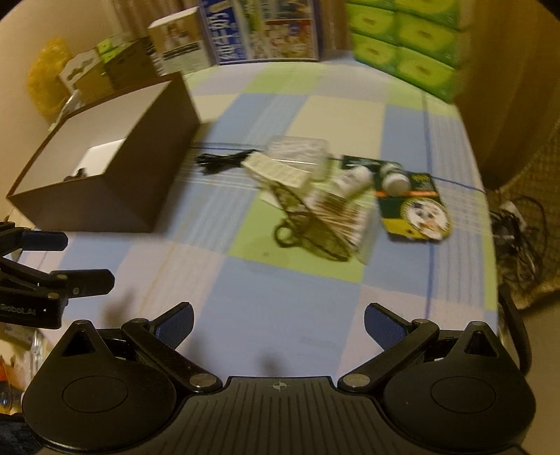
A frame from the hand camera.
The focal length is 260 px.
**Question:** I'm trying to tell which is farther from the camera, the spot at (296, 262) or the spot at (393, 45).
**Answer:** The spot at (393, 45).

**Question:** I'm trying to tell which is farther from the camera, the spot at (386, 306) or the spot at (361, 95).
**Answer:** The spot at (361, 95).

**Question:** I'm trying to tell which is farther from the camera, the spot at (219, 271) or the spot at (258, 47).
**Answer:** The spot at (258, 47).

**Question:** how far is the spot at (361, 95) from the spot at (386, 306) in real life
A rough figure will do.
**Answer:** 0.40 metres.

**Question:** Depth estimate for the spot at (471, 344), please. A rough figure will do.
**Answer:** 0.07 metres.

